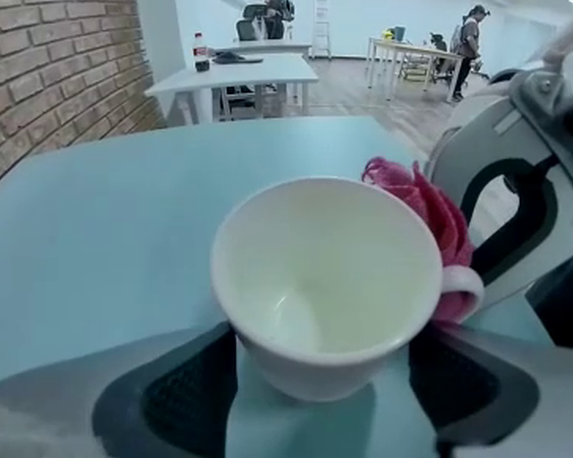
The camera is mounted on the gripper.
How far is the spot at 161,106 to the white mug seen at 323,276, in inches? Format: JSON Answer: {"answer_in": 54.0}
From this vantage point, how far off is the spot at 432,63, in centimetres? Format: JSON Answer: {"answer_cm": 272.1}
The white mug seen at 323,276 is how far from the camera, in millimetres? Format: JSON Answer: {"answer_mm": 117}
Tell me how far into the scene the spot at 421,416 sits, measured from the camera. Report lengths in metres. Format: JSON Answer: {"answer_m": 0.109}
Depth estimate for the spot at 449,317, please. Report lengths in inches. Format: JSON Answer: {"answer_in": 3.8}
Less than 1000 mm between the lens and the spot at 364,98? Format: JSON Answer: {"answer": false}
